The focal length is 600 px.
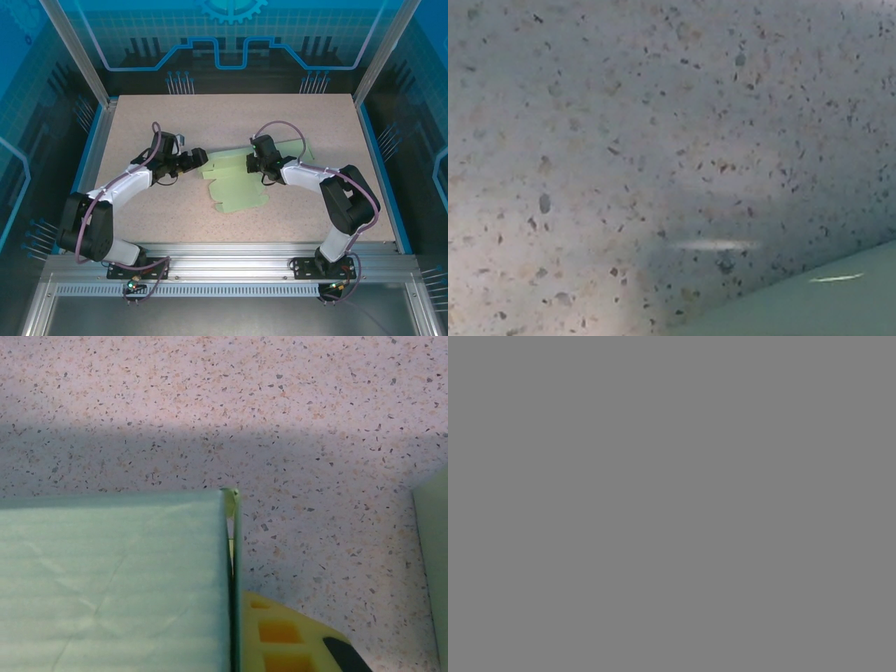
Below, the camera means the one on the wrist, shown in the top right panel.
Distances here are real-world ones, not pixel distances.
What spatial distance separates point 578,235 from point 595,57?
55 mm

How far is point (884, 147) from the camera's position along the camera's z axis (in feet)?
0.802

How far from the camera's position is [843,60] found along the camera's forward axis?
0.779 ft

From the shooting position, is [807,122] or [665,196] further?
[807,122]

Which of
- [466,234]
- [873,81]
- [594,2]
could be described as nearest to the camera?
[466,234]

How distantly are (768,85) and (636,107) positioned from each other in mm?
53

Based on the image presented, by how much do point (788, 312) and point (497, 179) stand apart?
8.9 centimetres

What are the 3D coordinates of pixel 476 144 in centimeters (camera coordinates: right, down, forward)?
(-5.2, -0.6, 17.5)

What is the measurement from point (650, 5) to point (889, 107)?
0.366ft

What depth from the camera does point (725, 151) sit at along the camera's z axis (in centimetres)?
21.0

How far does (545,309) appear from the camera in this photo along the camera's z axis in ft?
0.586

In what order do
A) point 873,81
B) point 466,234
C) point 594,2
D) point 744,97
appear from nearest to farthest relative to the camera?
point 466,234, point 594,2, point 744,97, point 873,81

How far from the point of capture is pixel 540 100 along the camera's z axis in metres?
0.184

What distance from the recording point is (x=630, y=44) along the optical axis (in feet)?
0.650

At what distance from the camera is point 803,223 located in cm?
22.2

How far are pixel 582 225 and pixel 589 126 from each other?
3.0 cm

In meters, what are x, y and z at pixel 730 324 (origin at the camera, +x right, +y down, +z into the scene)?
(0.016, 0.043, 0.160)

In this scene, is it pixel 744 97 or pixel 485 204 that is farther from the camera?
pixel 744 97

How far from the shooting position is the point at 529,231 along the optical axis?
0.179 metres

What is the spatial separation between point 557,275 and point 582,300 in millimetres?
11

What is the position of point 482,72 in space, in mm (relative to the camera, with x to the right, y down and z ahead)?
(-51, -26, 178)

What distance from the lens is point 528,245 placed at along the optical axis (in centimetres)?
17.8

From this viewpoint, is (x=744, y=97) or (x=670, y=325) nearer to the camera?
(x=670, y=325)
